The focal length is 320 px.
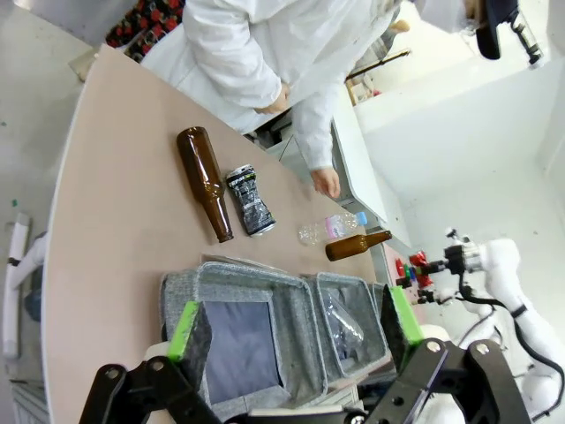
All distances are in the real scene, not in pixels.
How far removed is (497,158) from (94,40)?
344.5 centimetres

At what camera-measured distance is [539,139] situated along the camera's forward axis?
235.7cm

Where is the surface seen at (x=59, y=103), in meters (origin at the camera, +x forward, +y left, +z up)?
(1.110, 0.984, 0.498)

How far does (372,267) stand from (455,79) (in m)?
1.81

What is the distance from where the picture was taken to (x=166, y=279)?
15.75 inches

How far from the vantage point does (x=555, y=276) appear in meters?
2.18

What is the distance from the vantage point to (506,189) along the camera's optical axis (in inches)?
108.86

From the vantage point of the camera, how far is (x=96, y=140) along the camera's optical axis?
377mm

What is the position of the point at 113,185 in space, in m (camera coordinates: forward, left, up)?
(0.384, 0.225, 0.041)

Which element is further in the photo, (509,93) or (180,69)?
(509,93)

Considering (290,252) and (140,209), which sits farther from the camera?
(290,252)

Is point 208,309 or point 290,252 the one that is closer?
point 208,309

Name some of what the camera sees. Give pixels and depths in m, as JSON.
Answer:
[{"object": "dark can", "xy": [250, 199], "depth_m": 0.592}]

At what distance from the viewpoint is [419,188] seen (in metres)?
3.14

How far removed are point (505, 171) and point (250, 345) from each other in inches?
134.47

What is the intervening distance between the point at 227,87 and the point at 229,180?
7.17 inches

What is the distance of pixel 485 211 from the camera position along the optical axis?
9.354ft

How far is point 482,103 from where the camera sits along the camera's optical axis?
2.10 m
